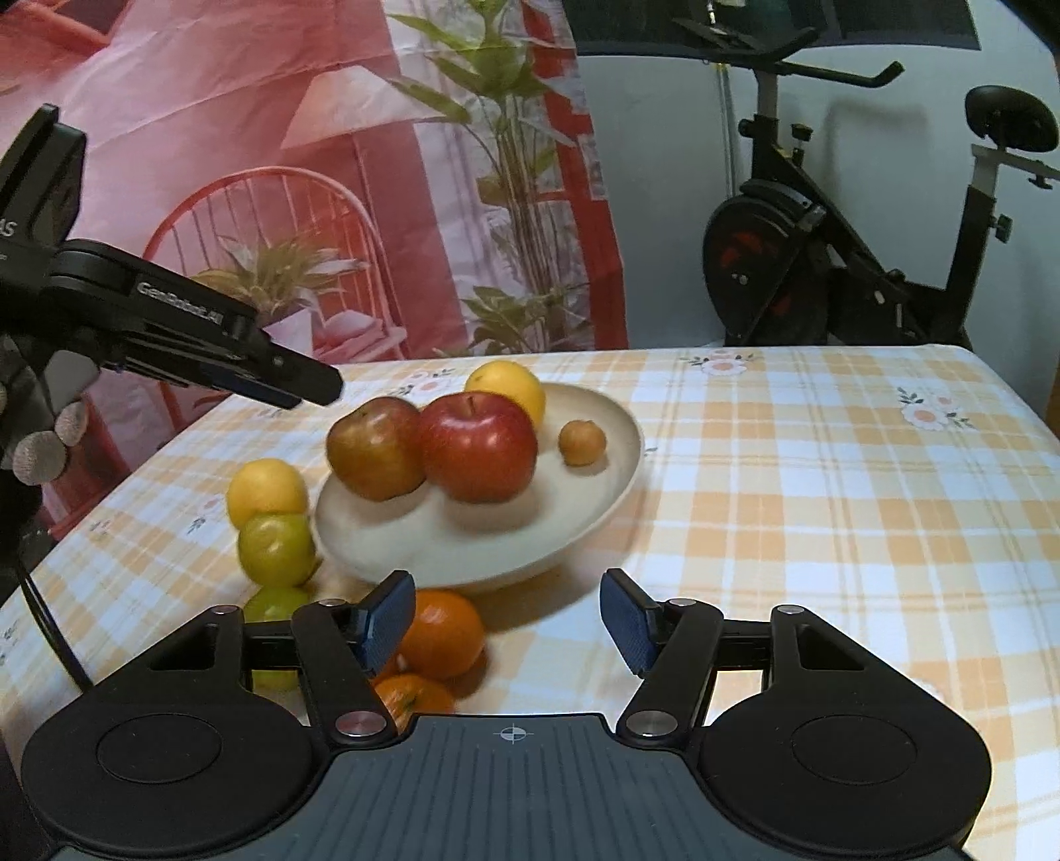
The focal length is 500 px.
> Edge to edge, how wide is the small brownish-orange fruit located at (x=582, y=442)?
I'd say 1.1 inches.
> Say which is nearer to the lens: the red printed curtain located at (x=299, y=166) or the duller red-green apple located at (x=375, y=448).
The duller red-green apple, it seems.
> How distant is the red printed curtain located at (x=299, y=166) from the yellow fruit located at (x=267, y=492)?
Around 24.1 inches, point to point.
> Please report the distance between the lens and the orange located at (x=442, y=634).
7.2 inches or so.
